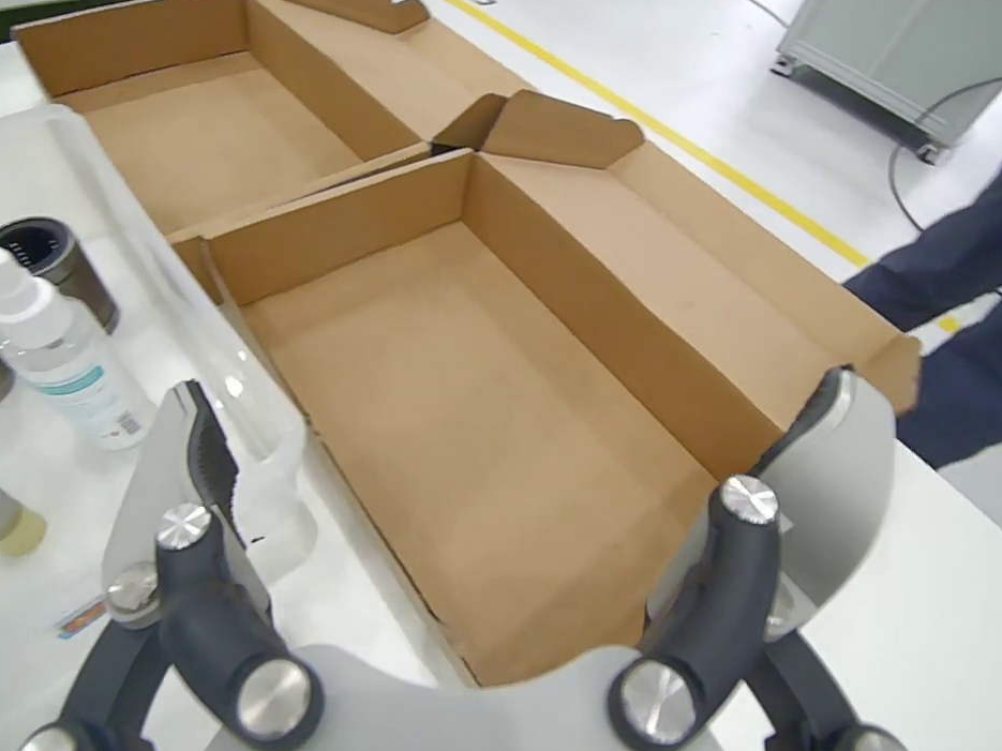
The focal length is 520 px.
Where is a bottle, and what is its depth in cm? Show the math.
Position in the image: (57, 344)
Opposite edges: (25, 379), (87, 308)
Apparent size = √((87 - 25)² + (379 - 308)²) = 94 px
True size ≈ 4.2 cm
Depth = focal length × true size / apparent size = 520 × 4.2 / 94 = 23.2 cm
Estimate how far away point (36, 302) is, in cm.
21.1
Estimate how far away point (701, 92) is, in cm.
206.1
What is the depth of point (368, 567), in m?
0.282
